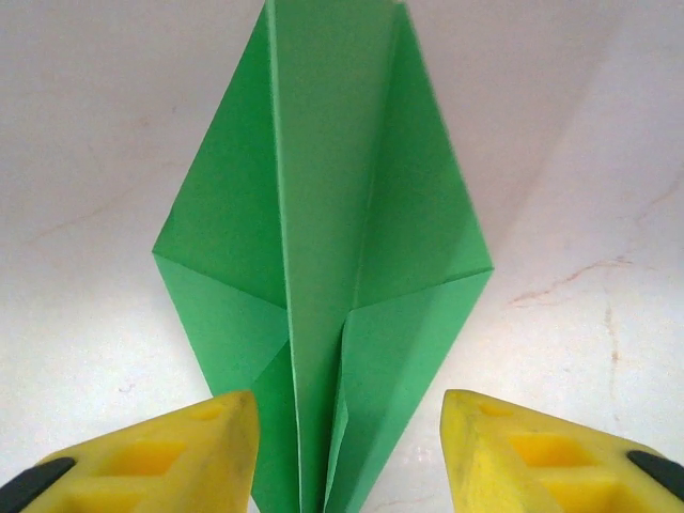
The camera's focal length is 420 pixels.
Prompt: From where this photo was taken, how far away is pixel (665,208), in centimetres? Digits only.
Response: 15.3

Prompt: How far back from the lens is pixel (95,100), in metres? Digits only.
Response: 0.144

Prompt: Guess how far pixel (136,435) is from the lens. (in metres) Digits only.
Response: 0.072

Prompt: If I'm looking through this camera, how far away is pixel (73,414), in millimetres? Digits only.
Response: 147

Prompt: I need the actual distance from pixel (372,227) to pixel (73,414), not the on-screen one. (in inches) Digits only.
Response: 4.9

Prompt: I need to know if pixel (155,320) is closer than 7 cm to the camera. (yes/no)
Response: No.

